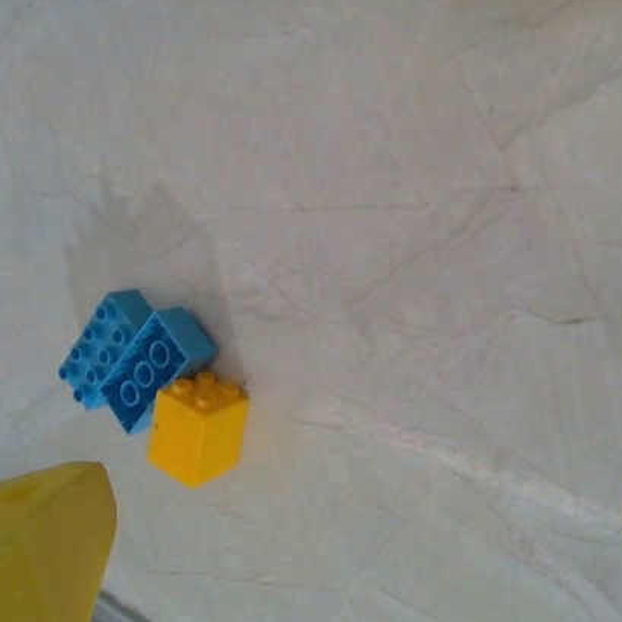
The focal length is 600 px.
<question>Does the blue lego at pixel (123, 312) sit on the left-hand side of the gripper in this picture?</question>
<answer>Yes.</answer>
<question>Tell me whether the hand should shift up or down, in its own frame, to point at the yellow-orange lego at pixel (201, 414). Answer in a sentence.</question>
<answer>Move the gripper down.</answer>
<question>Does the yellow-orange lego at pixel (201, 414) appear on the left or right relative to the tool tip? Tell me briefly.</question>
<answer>Left for the yellow-orange lego at pixel (201, 414).</answer>
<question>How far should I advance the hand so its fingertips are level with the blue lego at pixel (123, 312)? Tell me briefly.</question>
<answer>About 196 mm.</answer>
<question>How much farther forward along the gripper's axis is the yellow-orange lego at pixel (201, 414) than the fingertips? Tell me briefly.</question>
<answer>Roughly 144 mm ahead of the tips.</answer>
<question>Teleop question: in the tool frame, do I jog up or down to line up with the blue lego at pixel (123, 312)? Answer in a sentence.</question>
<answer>The gripper should go down.</answer>
